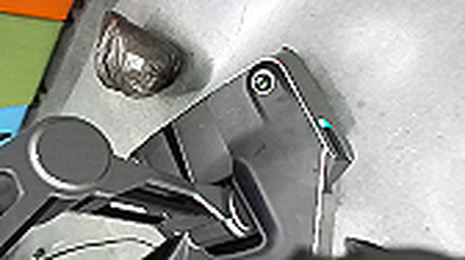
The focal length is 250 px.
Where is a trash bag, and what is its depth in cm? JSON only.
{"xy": [137, 59], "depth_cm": 82.6}
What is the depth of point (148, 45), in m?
0.842
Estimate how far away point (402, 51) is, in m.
0.680
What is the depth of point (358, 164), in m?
0.778
